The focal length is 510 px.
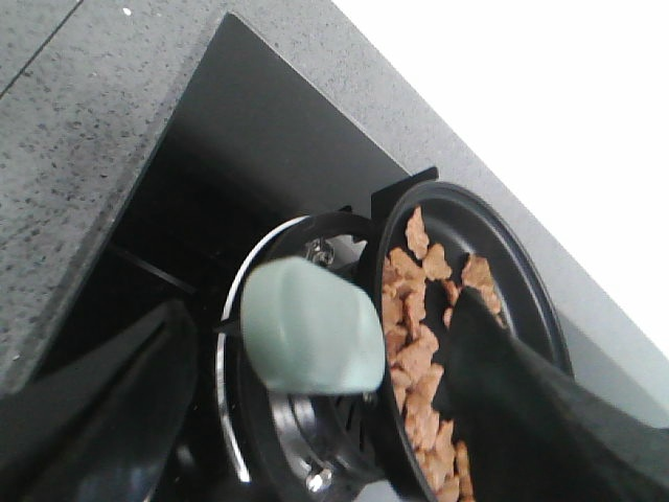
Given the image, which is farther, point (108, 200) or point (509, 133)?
point (509, 133)

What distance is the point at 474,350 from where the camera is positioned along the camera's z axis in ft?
0.34

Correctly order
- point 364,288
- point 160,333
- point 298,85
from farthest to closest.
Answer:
point 298,85 → point 364,288 → point 160,333

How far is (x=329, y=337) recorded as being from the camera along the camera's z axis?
0.12 m

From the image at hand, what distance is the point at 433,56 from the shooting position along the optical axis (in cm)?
43.6

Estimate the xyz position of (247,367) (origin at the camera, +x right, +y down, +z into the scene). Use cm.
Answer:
(-3.9, 6.1, 22.6)

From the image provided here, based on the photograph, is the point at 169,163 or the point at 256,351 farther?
the point at 169,163

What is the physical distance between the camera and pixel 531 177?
0.53 meters

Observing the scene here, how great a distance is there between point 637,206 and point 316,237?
414mm

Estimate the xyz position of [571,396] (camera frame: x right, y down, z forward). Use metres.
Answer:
(0.035, 0.025, 0.077)

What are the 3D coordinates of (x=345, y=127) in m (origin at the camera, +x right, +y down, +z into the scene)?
(0.007, -0.072, 0.364)

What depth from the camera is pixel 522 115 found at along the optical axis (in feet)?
1.53

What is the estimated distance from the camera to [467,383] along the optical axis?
0.11 metres

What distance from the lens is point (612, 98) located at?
1.428 feet

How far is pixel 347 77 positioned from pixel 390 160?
0.07 meters

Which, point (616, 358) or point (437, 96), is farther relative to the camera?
point (616, 358)

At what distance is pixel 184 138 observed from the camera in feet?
0.86

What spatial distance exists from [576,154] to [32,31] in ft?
1.48

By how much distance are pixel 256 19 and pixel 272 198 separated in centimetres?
12.8

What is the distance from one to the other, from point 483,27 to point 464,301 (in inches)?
13.79

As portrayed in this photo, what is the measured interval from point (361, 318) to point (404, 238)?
112mm

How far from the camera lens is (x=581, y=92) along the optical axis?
43.5 cm

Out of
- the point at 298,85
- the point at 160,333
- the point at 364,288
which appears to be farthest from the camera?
the point at 298,85
